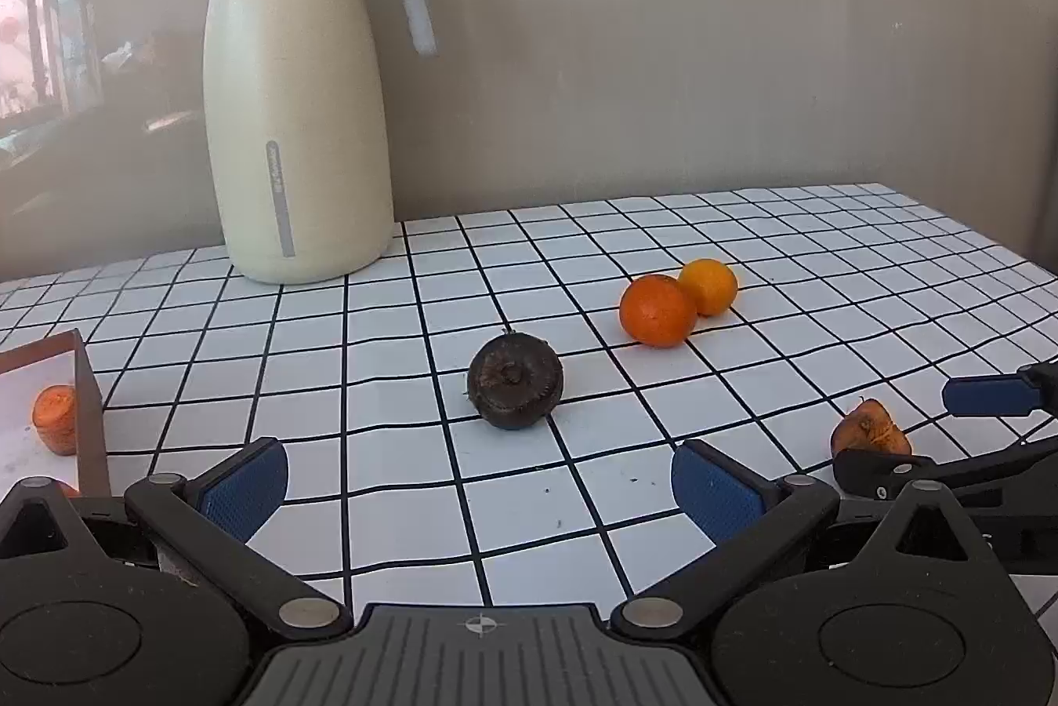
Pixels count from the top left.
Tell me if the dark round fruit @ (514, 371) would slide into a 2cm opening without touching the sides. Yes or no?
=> No
